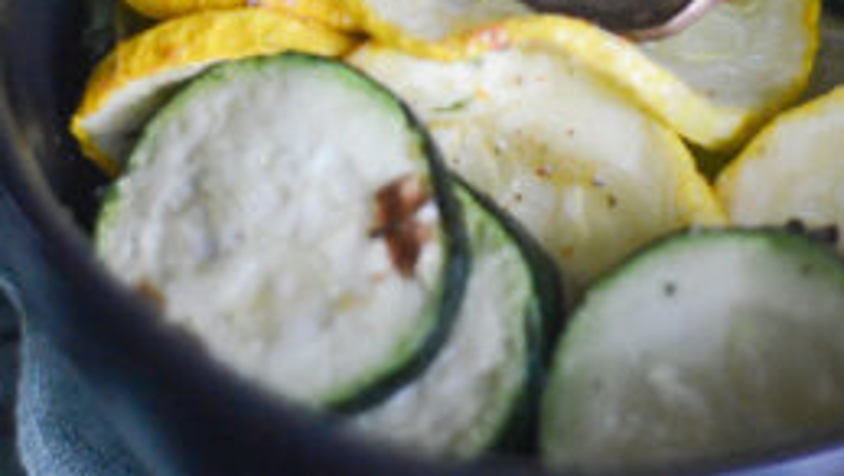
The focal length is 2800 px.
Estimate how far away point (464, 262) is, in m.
0.319
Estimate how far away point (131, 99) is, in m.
0.348
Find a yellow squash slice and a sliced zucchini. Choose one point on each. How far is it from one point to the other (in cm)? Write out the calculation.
Yellow squash slice: at (552, 151), depth ≈ 35.2 cm
Sliced zucchini: at (725, 357), depth ≈ 31.2 cm
Gap across the image ≈ 2.9 cm
Depth gap = 35.2 - 31.2 = 4.0 cm
Distance = sqrt(gap across the image^2 + depth gap^2) = sqrt(2.9^2 + 4.0^2) = 4.9 cm
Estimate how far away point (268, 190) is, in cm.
32.4
